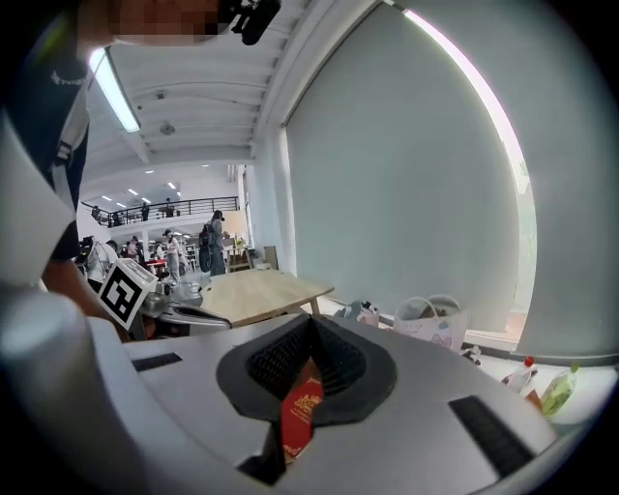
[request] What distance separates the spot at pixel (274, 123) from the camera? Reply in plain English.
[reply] Approximately 1.62 metres.
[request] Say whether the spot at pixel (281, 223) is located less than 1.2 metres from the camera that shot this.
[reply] no
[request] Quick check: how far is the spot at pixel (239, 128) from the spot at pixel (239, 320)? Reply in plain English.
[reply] Close to 2.64 metres.
